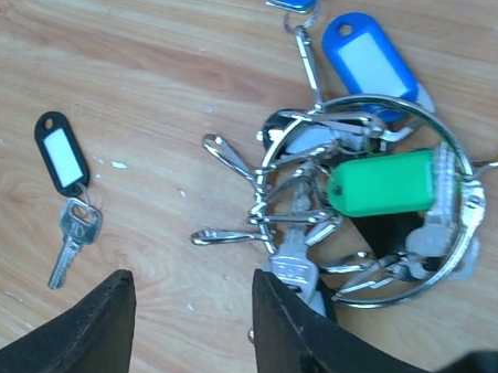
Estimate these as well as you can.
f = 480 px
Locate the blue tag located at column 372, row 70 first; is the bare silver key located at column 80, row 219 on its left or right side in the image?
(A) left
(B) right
(A)
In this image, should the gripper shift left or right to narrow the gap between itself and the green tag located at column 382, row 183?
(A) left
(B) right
(B)
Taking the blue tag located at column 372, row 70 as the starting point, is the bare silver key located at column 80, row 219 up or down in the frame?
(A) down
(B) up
(A)
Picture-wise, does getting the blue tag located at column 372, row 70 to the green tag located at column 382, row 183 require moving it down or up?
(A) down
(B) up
(A)
